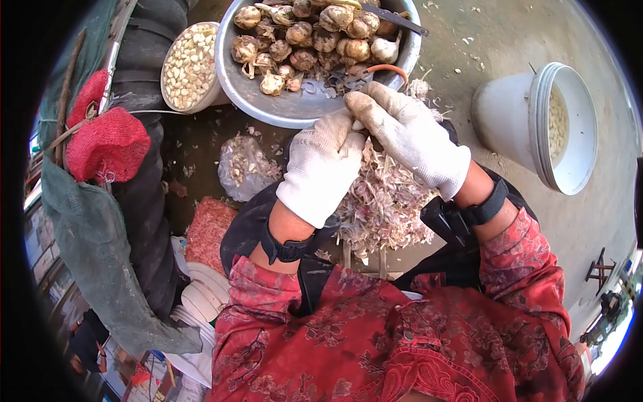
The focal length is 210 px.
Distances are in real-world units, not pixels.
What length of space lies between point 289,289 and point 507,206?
0.285m

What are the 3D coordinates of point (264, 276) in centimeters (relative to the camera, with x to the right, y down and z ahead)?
(-9.0, 8.9, 23.3)

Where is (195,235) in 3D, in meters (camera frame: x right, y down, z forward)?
(-0.530, 0.116, 0.632)

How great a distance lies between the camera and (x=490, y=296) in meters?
0.206

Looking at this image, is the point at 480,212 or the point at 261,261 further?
the point at 261,261

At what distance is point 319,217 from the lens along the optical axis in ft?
0.706

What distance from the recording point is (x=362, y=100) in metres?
0.170

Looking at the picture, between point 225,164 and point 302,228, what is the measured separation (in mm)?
615

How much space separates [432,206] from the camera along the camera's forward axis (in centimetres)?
21.8

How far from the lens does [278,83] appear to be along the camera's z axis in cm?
29.0

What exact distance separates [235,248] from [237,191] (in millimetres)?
466

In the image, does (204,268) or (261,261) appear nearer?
(261,261)

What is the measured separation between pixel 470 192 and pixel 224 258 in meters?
0.347

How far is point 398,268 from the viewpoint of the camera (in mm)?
844

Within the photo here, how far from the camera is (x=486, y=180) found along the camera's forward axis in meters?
0.169

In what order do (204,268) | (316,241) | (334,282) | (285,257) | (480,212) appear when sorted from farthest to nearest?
(204,268), (334,282), (316,241), (285,257), (480,212)

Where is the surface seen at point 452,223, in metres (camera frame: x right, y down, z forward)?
(0.128, 0.022, 0.204)

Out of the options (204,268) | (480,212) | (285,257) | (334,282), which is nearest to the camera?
(480,212)

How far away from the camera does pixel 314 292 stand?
34.6cm

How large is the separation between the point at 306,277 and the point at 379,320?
16.8 cm

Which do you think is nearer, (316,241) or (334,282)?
(316,241)

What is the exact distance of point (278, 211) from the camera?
215 mm

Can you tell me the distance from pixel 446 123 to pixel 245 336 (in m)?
0.693
